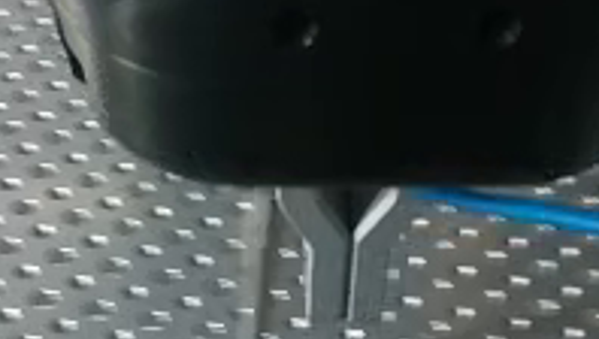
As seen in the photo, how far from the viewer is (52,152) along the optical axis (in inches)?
14.78

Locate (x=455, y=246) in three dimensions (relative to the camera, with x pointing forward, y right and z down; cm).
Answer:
(36.2, 6.1, 3.0)

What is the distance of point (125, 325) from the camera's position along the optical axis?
0.320 metres

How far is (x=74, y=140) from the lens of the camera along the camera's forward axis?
0.381m

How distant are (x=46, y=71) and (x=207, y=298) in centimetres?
14.2

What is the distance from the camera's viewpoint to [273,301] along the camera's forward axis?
333 mm

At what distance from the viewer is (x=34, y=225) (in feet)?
1.140

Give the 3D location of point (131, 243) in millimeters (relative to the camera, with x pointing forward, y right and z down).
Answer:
(346, -64, 28)

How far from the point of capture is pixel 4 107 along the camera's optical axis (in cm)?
39.2

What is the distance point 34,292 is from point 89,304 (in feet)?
0.067

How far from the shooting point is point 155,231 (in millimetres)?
352

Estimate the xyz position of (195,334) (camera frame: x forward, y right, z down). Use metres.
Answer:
(0.321, -0.037, 0.058)

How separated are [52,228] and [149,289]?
47mm

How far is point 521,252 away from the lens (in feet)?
1.195

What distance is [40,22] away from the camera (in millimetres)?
432
